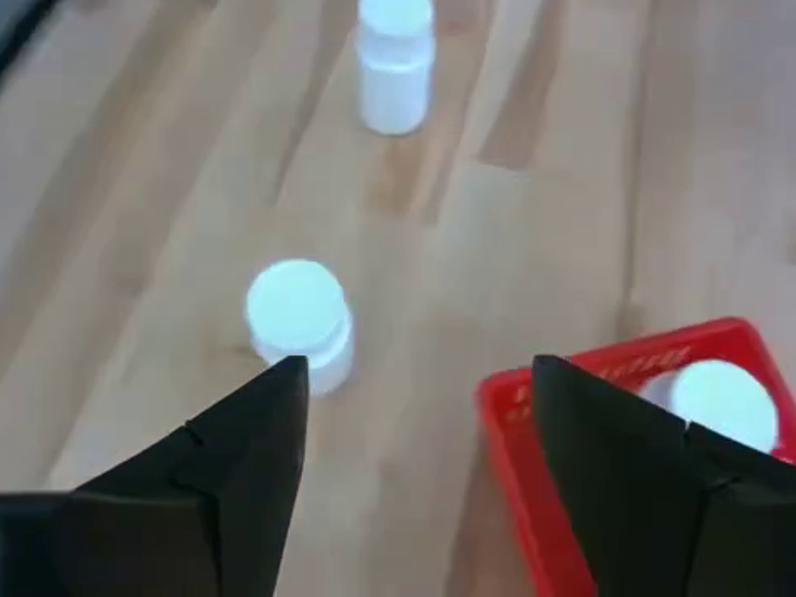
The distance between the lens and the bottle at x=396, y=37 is 25 centimeters.
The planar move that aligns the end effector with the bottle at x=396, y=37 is 0 centimeters to the left and 8 centimeters up.
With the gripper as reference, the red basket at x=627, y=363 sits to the right.
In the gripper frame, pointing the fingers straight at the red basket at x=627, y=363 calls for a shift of 8 centimeters to the right and 4 centimeters down.
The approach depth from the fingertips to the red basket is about 9 centimeters.
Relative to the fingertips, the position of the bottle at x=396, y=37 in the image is higher.
